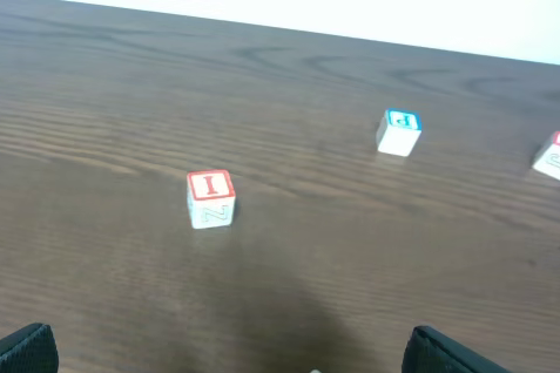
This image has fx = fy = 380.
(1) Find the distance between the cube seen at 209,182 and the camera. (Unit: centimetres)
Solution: about 27.7 centimetres
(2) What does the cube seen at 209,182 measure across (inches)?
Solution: about 1.3 inches
